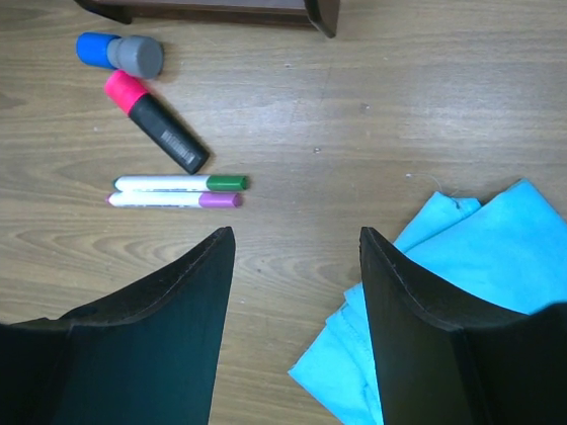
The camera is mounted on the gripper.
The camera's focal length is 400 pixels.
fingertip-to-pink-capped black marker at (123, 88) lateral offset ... left by 14.7 centimeters
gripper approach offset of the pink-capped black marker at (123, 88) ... 18.8 centimeters
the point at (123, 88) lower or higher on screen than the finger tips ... higher
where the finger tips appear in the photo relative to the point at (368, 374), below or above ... above
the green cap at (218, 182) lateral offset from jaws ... left by 6.7 centimeters
